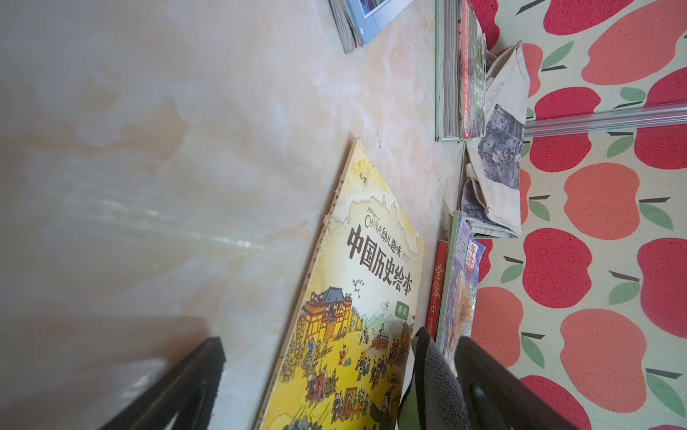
Please estimate the fingertips' distance from the book at pixel (335, 386). Report lengths in centimeters.
8.7
